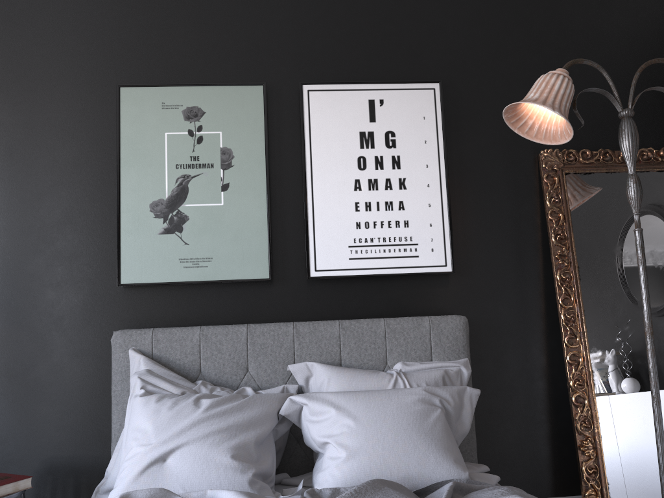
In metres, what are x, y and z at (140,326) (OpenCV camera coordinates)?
(-0.99, 0.34, 2.97)

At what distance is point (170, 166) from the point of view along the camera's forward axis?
3028mm

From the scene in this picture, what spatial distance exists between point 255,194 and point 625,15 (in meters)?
2.41

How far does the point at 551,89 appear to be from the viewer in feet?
8.10

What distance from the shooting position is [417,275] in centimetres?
305

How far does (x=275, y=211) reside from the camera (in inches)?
122

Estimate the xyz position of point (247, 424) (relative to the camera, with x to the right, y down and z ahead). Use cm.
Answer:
(-34, 67, 233)

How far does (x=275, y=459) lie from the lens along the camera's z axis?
2.39 metres

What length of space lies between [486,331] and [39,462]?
93.6 inches

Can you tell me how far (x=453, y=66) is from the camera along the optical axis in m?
3.26

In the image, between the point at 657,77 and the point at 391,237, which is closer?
the point at 391,237

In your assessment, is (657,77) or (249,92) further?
(657,77)

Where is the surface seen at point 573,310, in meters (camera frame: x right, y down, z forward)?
(1.27, 0.26, 3.02)

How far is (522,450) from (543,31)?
2.36 meters

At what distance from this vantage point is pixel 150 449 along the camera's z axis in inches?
86.5

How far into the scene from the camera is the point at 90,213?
9.90 ft

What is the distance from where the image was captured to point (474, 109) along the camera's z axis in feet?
10.6

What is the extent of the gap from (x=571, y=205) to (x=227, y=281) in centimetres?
191

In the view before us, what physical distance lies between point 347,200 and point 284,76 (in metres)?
0.78

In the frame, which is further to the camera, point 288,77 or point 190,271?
point 288,77

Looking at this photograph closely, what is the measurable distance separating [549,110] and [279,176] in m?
1.39
